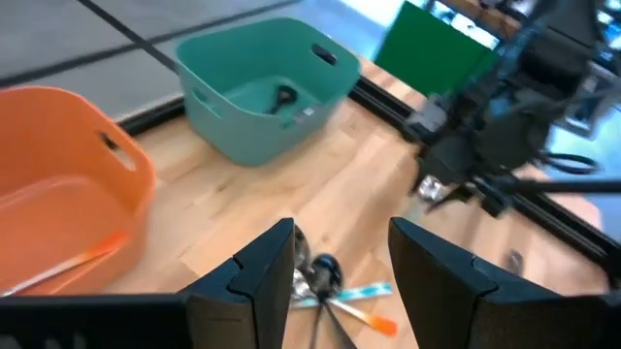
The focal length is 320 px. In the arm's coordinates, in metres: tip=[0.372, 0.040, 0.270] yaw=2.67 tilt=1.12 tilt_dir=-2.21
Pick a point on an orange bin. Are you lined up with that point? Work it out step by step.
Orange bin: pixel (76, 183)
Where the gripper would land if lowered vertically: below the picture
Error right in the picture ≈ -0.222 m
Error up in the picture ≈ 0.186 m
Picture right, in the arm's axes = (cos(yaw), sin(yaw)) = (cos(2.67), sin(2.67)) = (-0.891, 0.454)
Picture up, in the arm's axes = (-sin(yaw), cos(yaw)) = (-0.454, -0.891)
Move = error right × picture right + error up × picture up = -0.222 × (-0.891, 0.454) + 0.186 × (-0.454, -0.891) = (0.113, -0.267) m
Goal = tip + move = (0.372, 0.040) + (0.113, -0.267) = (0.485, -0.227) m
Distance to move = √(0.113² + (-0.267)²) = 0.290 m
Lined up (within 0.02 m)? 0.290 ≥ 0.02, so no
